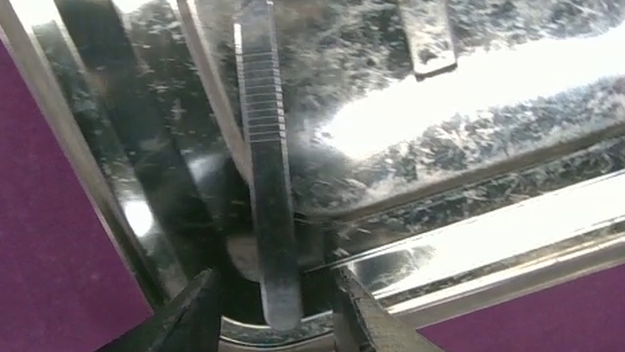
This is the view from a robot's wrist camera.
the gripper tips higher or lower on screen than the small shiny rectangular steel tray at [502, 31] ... lower
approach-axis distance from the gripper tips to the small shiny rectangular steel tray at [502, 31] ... 37 millimeters
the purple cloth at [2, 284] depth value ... 152 millimeters
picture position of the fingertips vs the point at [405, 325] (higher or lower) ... higher
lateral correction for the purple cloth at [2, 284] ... left
